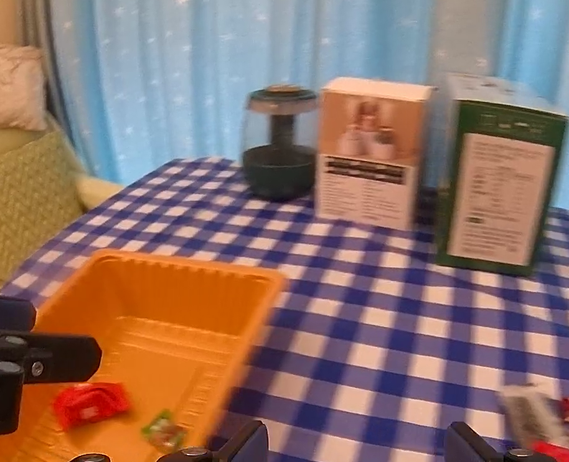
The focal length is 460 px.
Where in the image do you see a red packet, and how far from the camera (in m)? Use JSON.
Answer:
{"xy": [90, 401], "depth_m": 0.342}

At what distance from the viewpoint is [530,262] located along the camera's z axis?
0.498 meters

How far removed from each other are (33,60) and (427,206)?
137.4cm

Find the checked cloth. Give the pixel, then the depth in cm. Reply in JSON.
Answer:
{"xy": [388, 325], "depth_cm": 44.2}

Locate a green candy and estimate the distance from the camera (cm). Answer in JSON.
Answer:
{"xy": [164, 429], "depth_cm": 32.4}

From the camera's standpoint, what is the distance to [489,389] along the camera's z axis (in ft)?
1.181

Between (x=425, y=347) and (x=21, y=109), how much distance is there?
136.9 cm

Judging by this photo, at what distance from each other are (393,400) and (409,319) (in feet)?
0.355

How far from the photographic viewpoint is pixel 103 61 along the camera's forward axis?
1274mm

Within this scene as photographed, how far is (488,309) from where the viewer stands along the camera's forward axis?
45.1 cm

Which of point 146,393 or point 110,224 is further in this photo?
point 110,224

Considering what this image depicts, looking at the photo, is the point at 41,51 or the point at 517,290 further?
the point at 41,51

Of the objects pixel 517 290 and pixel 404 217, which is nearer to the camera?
pixel 517 290

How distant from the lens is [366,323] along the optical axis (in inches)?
17.57

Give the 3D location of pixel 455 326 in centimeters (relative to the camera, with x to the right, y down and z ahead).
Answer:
(16.9, 9.2, 43.5)

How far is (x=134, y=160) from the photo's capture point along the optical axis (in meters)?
1.394

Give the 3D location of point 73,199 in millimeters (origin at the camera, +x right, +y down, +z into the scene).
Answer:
(-639, -118, 1317)

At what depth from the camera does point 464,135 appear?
46.2 cm

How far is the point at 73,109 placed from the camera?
4.695 feet

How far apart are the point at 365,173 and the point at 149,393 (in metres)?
0.387
